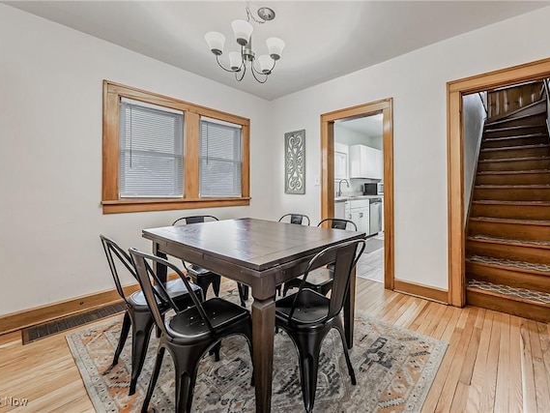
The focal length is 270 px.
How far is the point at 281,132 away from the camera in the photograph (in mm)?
4252

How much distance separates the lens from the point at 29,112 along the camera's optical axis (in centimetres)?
231

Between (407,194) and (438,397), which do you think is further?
(407,194)

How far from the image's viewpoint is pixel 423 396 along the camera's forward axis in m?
1.45

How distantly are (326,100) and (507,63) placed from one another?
6.29 ft

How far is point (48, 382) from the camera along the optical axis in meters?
1.66

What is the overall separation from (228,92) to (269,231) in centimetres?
258

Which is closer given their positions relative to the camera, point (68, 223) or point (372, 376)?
point (372, 376)

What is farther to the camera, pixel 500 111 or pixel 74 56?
pixel 500 111

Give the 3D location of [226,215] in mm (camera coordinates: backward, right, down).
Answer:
(-3835, -684, 123)

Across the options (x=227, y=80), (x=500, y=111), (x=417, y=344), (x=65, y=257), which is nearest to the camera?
(x=417, y=344)

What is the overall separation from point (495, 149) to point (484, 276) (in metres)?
2.20

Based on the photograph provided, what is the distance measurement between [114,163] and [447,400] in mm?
3274

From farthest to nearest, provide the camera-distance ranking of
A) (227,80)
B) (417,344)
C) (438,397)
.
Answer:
1. (227,80)
2. (417,344)
3. (438,397)

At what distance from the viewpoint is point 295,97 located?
4018 mm

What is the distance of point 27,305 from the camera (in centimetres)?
233

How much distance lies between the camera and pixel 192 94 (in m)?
3.41

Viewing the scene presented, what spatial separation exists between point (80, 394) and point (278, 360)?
1.16 meters

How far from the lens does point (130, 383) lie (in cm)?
153

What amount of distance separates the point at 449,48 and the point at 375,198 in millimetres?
4066

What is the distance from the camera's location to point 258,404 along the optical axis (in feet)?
4.08

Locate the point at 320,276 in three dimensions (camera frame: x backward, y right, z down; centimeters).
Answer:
(-218, 38, 57)

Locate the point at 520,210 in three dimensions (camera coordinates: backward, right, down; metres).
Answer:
(-2.92, 2.78, 0.04)
